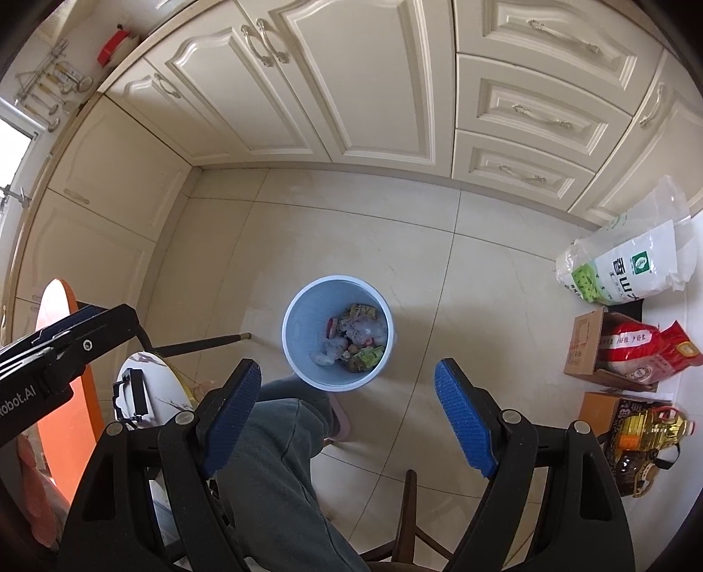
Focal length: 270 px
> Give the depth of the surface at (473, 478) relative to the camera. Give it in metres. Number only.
0.593
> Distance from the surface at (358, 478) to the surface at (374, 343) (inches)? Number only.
17.2
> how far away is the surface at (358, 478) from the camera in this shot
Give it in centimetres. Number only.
68.5
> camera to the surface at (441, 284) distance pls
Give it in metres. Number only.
0.760
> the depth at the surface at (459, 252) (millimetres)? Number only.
764
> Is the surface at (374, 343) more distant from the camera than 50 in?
No.
